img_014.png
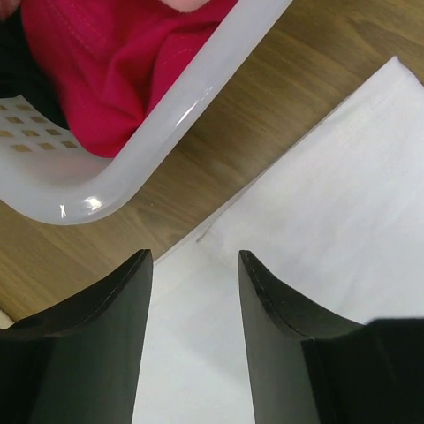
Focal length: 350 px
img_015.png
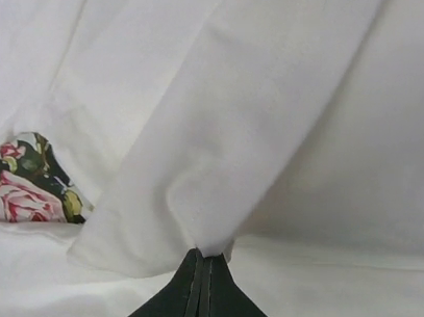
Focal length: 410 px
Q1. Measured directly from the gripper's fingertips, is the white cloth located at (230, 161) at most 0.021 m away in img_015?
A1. No.

